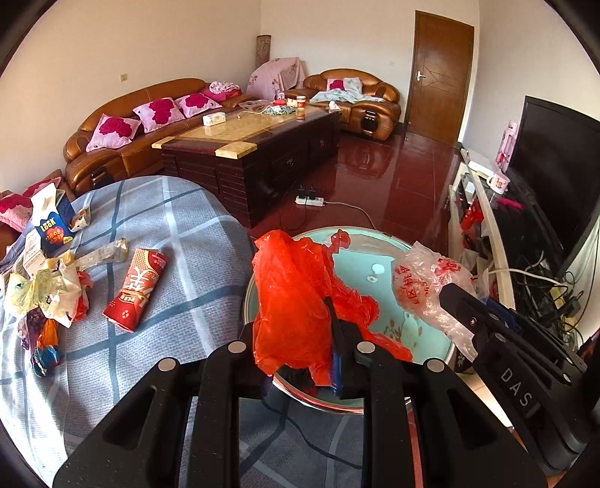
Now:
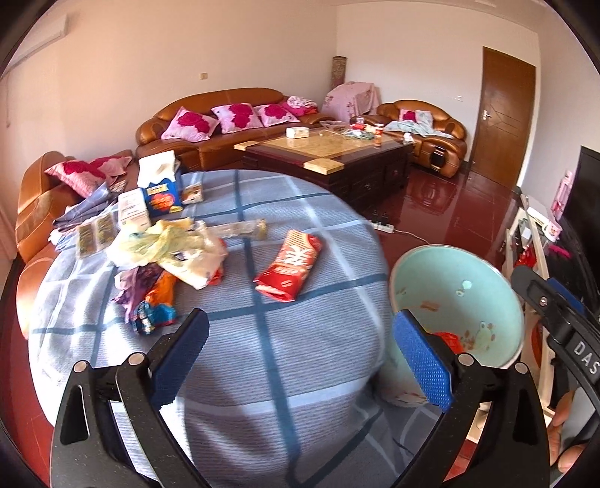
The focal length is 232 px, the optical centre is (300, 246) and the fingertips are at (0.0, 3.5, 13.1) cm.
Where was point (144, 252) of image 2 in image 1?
[23, 303]
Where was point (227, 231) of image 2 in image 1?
[92, 259]
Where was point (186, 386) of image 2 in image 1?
[66, 421]
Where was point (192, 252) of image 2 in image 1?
[54, 294]
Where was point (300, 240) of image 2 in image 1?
[142, 260]
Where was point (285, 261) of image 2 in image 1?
[129, 287]
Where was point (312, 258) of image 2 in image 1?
[151, 280]
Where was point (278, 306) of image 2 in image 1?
[124, 338]
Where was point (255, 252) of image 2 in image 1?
[115, 277]
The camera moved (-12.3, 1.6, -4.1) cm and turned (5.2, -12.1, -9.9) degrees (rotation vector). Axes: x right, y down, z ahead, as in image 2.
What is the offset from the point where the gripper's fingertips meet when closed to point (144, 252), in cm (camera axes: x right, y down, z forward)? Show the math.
In image 1: (23, 303)
Lens distortion: too large to triangulate
Estimated depth ≈ 19.7 cm
Right of the camera ≈ -15.9 cm
Down from the camera ≈ 0.6 cm
From the fingertips = (right, down, depth) - fingertips = (-15.9, 0.6, 19.7) - (0.0, 3.5, 13.1) = (-15.9, -2.9, 6.6) cm
Between the fingers? no
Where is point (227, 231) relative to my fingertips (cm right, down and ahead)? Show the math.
In image 1: (92, 259)
Lens distortion: too large to triangulate
Estimated depth ≈ 30.4 cm
Right of the camera ≈ -10.0 cm
Down from the camera ≈ -2.1 cm
From the fingertips = (right, down, depth) - fingertips = (-10.0, -2.1, 30.4) - (0.0, 3.5, 13.1) = (-10.0, -5.6, 17.3) cm
Between the fingers? no
